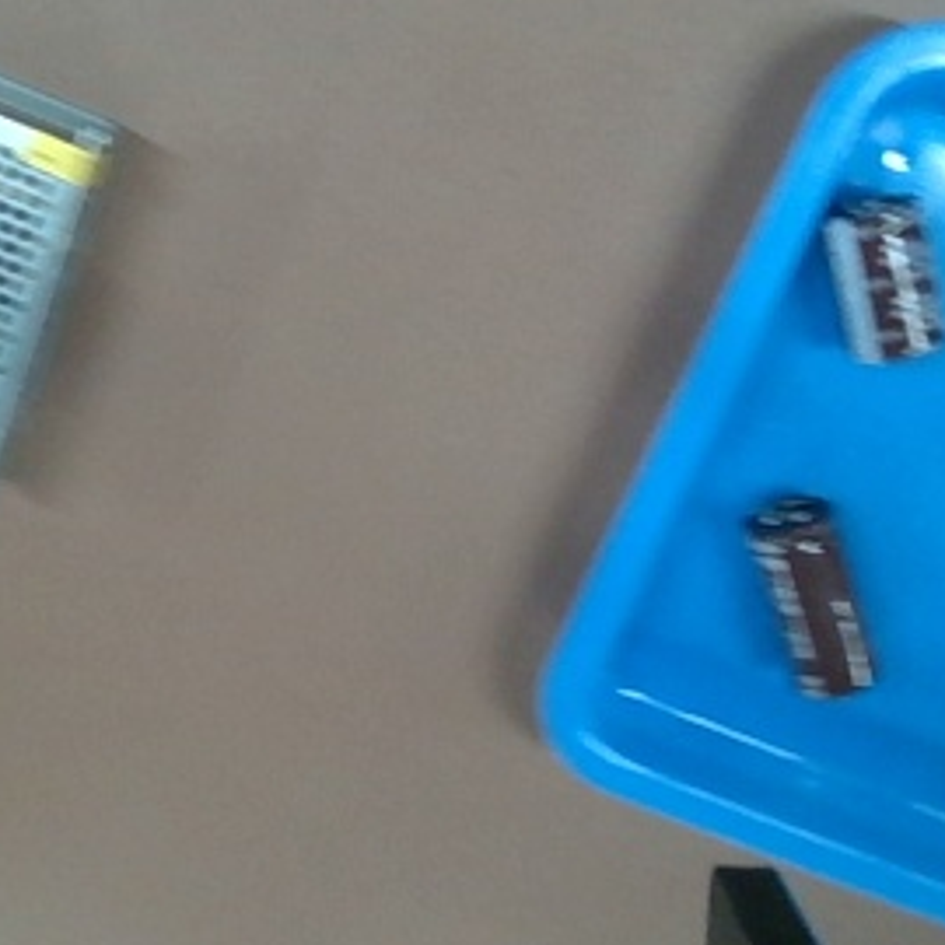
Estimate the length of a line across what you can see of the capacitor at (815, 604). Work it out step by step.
True size ≈ 6.6 cm
Opposite edges: (779, 498), (845, 694)
Apparent size = √((845 - 779)² + (694 - 498)²) = 207 px
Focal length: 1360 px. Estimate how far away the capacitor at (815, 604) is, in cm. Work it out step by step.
Depth = focal length · true size / apparent size = 1360 · 6.6 / 207 = 43.4 cm
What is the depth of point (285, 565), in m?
0.47
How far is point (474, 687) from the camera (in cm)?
47.7
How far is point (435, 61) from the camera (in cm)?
42.2
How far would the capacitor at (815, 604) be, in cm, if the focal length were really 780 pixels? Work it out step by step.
Depth = focal length · true size / apparent size = 780 · 6.6 / 207 = 24.9 cm
